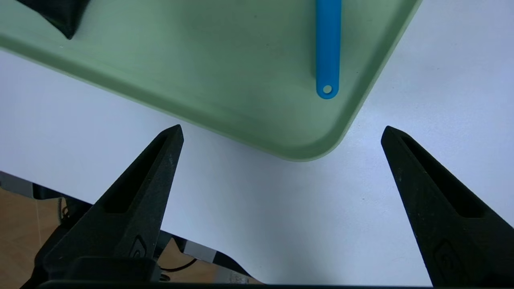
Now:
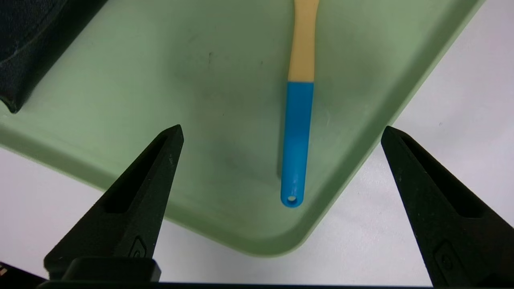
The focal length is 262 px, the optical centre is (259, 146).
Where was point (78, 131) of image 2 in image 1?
[127, 54]
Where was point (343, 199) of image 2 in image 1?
[379, 98]
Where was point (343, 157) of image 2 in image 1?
[377, 50]
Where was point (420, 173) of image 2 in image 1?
on the gripper
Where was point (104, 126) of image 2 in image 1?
[149, 46]
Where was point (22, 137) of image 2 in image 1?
[80, 67]
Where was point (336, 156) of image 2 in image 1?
[370, 50]
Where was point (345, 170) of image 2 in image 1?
[380, 63]
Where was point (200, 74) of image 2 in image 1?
out of view
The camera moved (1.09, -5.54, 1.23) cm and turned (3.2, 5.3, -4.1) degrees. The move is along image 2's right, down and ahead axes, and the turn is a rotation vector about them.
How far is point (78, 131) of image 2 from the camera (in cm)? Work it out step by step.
Same point in image 1: (127, 54)
Lens distortion: small
Corrected for the turn = (127, 54) rotated by (-3.2, -5.3, 4.1) degrees = (105, 56)
Shift in y = 56 - 131 = -75 px
Pixels from centre = 56 - 146 = -90 px
Depth = (focal length * move down - pixels from centre * move ahead) / shift = (262 * (-5.54) - (-90) * 1.23) / (-75) = (-1451.48 - (-110.7)) / (-75) = -1340.78 / (-75) = 17.9 cm
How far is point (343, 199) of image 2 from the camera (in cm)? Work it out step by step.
Same point in image 1: (379, 98)
Lens distortion: small
Corrected for the turn = (379, 98) rotated by (-3.2, -5.3, 4.1) degrees = (352, 122)
Shift in y = 122 - 199 = -77 px
Pixels from centre = 122 - 146 = -24 px
Depth = (focal length * move down - pixels from centre * move ahead) / shift = (262 * (-5.54) - (-24) * 1.23) / (-77) = (-1451.48 - (-29.52)) / (-77) = -1421.96 / (-77) = 18.5 cm
